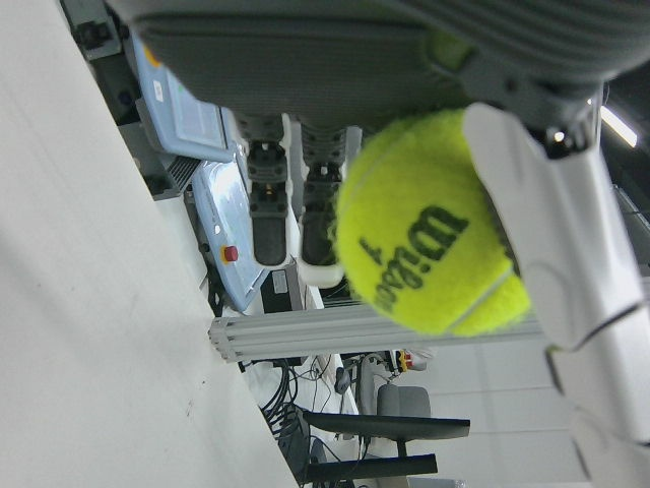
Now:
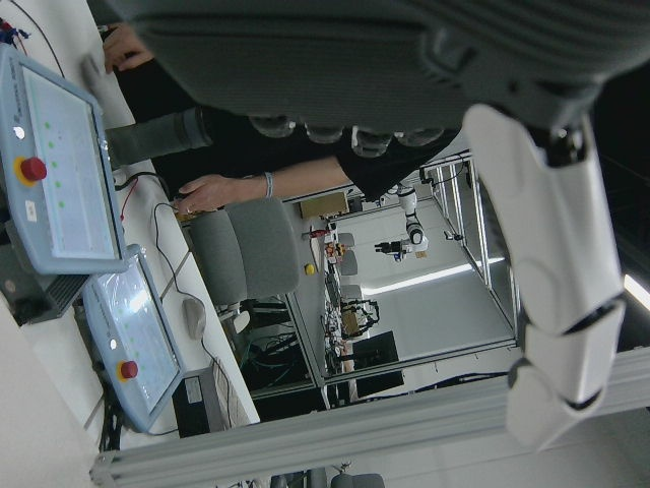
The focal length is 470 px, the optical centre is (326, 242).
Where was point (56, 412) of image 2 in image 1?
[179, 278]
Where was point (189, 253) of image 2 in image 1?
hidden
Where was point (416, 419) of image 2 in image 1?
hidden
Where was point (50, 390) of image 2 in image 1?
[174, 259]
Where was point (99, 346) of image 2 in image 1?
[205, 229]
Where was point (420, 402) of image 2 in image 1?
hidden
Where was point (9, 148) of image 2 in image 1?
hidden
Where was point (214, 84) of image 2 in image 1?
on the gripper
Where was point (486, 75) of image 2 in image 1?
on the gripper
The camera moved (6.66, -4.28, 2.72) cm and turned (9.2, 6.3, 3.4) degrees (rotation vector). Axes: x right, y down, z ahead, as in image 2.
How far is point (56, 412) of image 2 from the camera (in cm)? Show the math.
Same point in image 1: (179, 278)
Lens distortion: small
With the camera's turn undone = (179, 278) rotated by (-9.2, -6.3, -3.4) degrees = (120, 370)
Disparity in x = 120 − 56 = 64 px
Pixels from centre = 120 − 326 = -206 px
Depth = (focal length × move right − pixels from centre × move ahead) / disparity = (470 × 6.66 − (-206) × 2.72) / 64 = (3130.2 − (-560.32)) / 64 = 3690.52 / 64 = 57.7 cm
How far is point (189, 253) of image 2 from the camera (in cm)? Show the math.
Same point in image 1: hidden, so can't triangulate
Depth ≈ 121.5 cm
